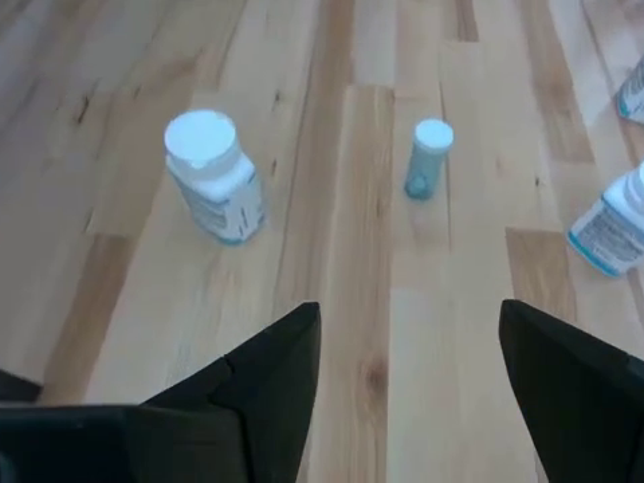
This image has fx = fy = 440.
> When a scanner sweeps this picture from top to bottom, does it reach the white cap seen at (200, 136) later than the white bottle seen at (636, 216)?
A: no
B: yes
A
> Would the white bottle seen at (636, 216) get closer to the centre if the camera's view shifted left?
A: yes
B: no
B
> To switch this shot from landscape to portrait, suppose you rotate it a quarter turn to the left, counterclockwise. Would the white bottle seen at (636, 216) then sit below or above the white cap seen at (200, 136)?
A: above
B: below
A
